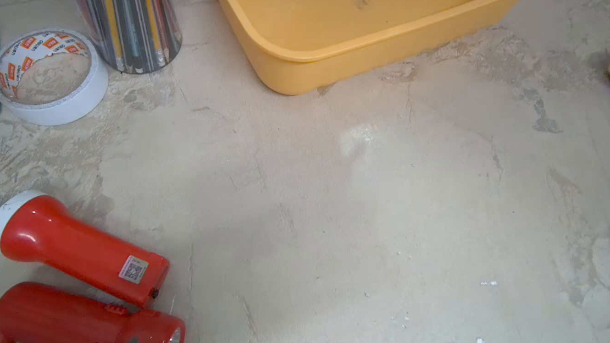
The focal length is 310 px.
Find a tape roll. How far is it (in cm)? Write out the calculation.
Location: (44, 42)
Edge pixels: (23, 35), (72, 120)
Apparent size = √((72 - 23)² + (120 - 35)²) = 98 px
Physical size ≈ 9.7 cm
Distance from the camera = focal length × physical size / apparent size = 310 × 9.7 / 98 = 30.7 cm
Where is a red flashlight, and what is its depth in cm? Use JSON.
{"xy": [35, 232], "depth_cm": 21.6}
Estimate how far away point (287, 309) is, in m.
0.247
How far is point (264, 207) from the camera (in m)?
0.276
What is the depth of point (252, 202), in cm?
27.6
